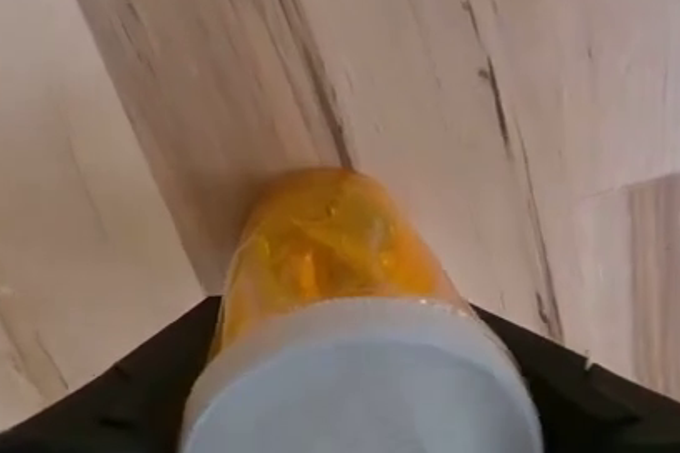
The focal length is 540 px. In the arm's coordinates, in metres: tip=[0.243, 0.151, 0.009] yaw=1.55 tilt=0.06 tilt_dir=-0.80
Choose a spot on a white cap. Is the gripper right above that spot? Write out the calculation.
White cap: pixel (360, 415)
Where the gripper would land: (343, 317)
Error right in the image ≈ -0.001 m
Error up in the image ≈ 0.017 m, ignoring height (the point only appears below the landing spot because of the viewpoint)
Image right, in the arm's axes = (cos(yaw), sin(yaw)) = (cos(1.55), sin(1.55)) = (0.021, 1.000)
Image up, in the arm's axes = (-sin(yaw), cos(yaw)) = (-1.000, 0.021)
Move = error right × image right + error up × image up = -0.001 × (0.021, 1.000) + 0.017 × (-1.000, 0.021) = (-0.017, -0.001) m
New position = tip + move = (0.243, 0.151) + (-0.017, -0.001) = (0.226, 0.150) m
Distance to move = √((-0.017)² + (-0.001)²) = 0.017 m
Lined up (within 0.02 m)? 0.017 < 0.02, so yes
